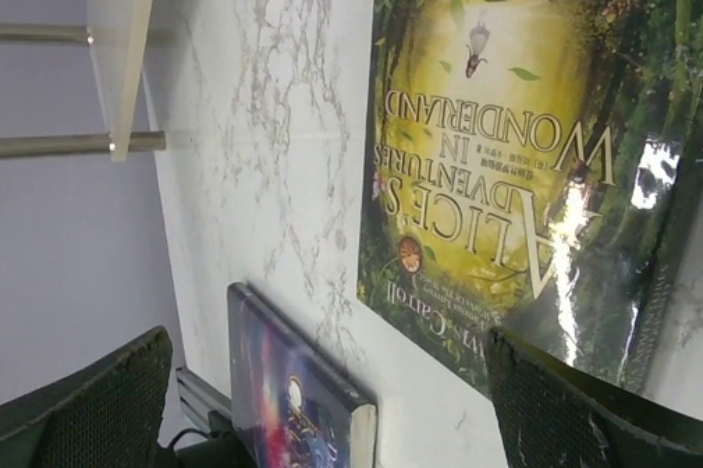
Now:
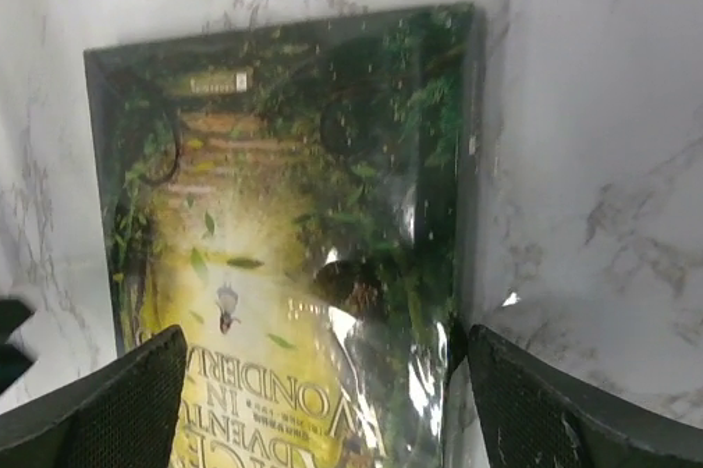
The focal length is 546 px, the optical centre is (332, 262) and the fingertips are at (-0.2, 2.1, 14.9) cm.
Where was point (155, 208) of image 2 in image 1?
out of view
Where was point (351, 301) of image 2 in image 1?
[609, 10]
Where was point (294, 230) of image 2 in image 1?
out of view
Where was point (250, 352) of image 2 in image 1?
[491, 92]
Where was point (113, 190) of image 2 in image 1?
out of view
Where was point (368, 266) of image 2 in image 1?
out of view
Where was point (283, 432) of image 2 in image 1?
[507, 174]
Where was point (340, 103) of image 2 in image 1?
out of view
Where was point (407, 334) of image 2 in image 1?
[667, 35]
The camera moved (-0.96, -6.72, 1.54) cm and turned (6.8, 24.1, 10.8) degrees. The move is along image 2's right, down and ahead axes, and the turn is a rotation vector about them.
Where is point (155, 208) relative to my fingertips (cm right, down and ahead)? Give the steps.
In image 1: out of view, so can't triangulate
Depth: about 19.3 cm
Right of the camera = (x - centre x) * depth / focal length = (155 - 332) * 19.3 / 546 = -6.3 cm
Down from the camera = (y - centre y) * depth / focal length = (208 - 262) * 19.3 / 546 = -1.9 cm
Offset = (right, down, depth) - fingertips = (-6.3, -1.9, 19.3) - (-0.2, 2.1, 14.9) = (-6.1, -4.0, 4.4) cm
Is that point where the fingertips would close? no
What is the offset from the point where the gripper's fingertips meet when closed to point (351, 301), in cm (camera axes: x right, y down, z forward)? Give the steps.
In image 1: (609, 10)
Lens distortion: small
With the camera's turn undone = (609, 10) rotated by (-6.8, -24.1, -10.8) degrees = (316, 83)
Shift in y = 83 - 301 = -218 px
Pixels from centre = 83 - 262 = -179 px
Depth = (focal length * move down - pixels from centre * move ahead) / shift = (546 * (-6.72) - (-179) * 1.54) / (-218) = (-3669.12 - (-275.66)) / (-218) = -3393.46 / (-218) = 15.6 cm
Right of the camera = (x - centre x) * depth / focal length = (351 - 332) * 15.6 / 546 = 0.5 cm
Down from the camera = (y - centre y) * depth / focal length = (301 - 262) * 15.6 / 546 = 1.1 cm
Offset = (right, down, depth) - fingertips = (0.5, 1.1, 15.6) - (-0.2, 2.1, 14.9) = (0.7, -1.0, 0.7) cm
Is that point where the fingertips would close? maybe
